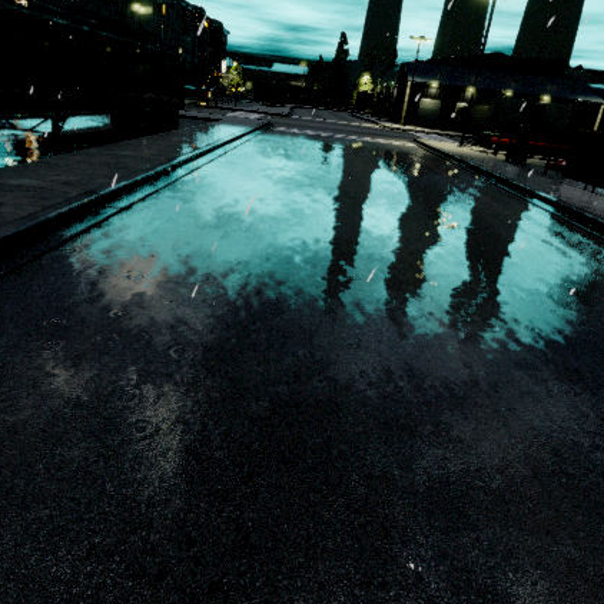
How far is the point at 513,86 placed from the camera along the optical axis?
5603 centimetres

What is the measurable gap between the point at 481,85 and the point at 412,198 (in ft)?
172

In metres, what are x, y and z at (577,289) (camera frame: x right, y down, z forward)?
(4.42, -0.24, 7.53)

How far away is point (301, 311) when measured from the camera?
220 inches

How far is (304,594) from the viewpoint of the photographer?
8.38ft

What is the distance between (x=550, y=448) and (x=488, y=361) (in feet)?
4.23

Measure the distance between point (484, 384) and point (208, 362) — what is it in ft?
8.80

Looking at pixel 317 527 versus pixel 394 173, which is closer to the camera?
pixel 317 527

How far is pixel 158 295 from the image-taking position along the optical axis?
548cm

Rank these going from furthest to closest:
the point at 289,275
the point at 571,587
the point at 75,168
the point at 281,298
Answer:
the point at 75,168
the point at 289,275
the point at 281,298
the point at 571,587

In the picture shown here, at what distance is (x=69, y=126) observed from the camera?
20.7 metres

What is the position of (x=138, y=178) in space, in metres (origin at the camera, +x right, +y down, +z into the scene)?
(-3.73, -2.84, 10.04)

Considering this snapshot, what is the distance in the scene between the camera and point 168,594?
8.06 ft

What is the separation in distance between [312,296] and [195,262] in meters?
1.86

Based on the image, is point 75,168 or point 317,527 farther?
point 75,168

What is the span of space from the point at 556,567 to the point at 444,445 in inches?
40.0

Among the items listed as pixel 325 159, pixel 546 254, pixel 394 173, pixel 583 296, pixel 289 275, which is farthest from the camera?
pixel 325 159

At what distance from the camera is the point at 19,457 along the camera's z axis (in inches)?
121

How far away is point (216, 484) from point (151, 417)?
2.73 ft

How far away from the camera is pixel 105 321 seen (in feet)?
15.7

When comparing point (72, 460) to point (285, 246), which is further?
point (285, 246)

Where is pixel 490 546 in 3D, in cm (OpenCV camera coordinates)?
(114, 146, 298)

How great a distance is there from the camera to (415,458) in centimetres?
357
